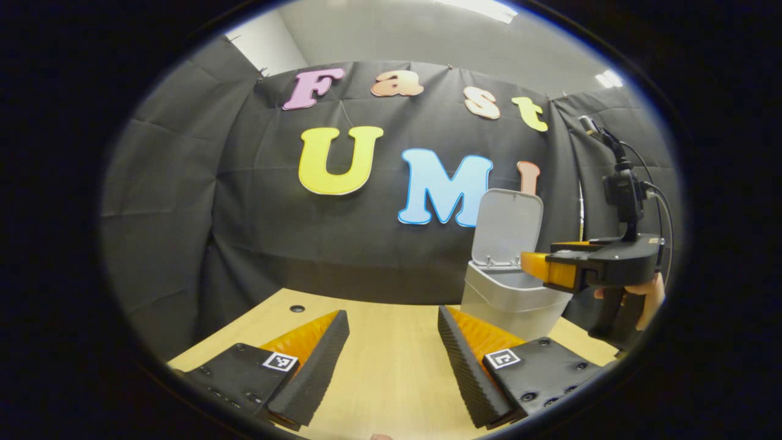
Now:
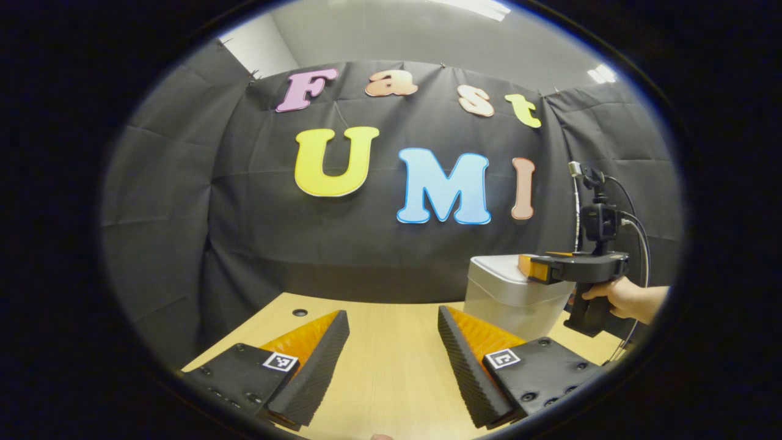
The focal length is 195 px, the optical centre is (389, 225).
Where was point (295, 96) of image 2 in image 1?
[302, 94]
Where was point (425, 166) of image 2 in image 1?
[428, 167]
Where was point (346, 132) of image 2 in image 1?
[350, 131]
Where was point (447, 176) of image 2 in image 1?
[450, 178]
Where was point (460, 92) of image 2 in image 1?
[466, 94]
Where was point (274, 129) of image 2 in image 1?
[279, 126]
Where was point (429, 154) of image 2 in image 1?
[432, 156]
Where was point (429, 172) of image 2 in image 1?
[432, 173]
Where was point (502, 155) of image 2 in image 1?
[507, 158]
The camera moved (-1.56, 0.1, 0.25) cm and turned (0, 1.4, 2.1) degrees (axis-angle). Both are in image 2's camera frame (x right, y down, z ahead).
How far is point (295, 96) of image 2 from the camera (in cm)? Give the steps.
Same point in image 1: (302, 94)
Lens distortion: too large to triangulate
Estimated depth ≈ 73.2 cm
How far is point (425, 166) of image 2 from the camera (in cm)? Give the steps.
Same point in image 1: (428, 167)
Lens distortion: too large to triangulate
Estimated depth ≈ 76.4 cm
